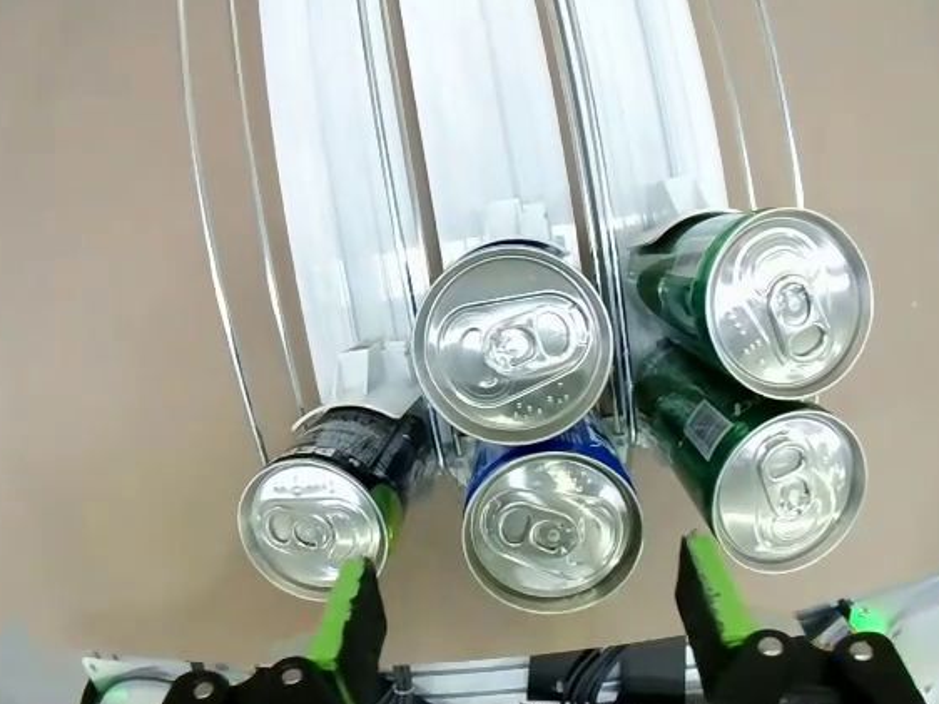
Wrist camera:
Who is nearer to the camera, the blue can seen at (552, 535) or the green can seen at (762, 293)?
The green can.
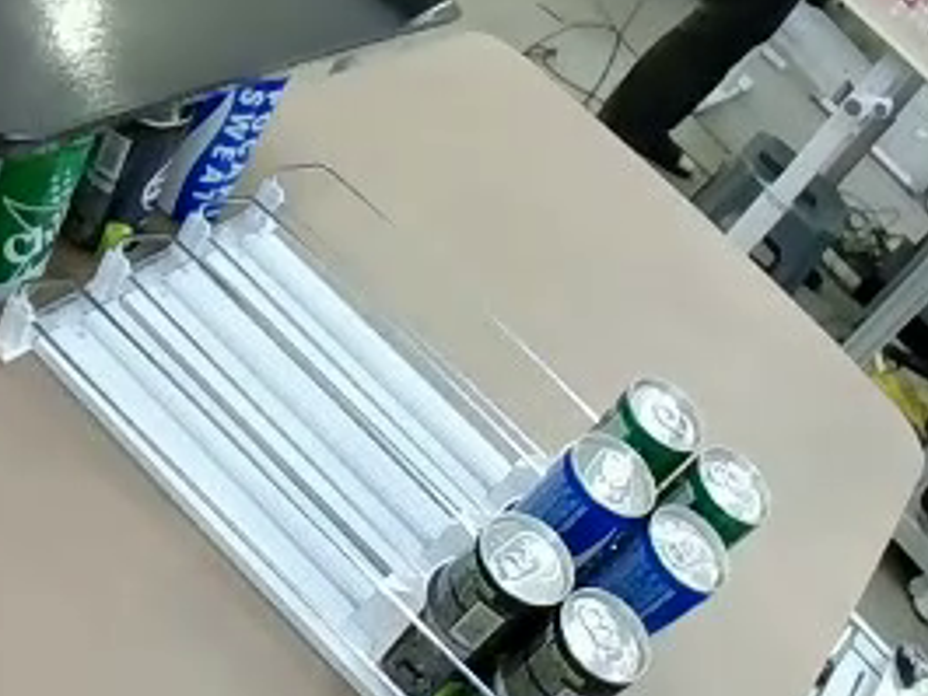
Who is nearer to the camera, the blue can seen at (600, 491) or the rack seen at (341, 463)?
The blue can.
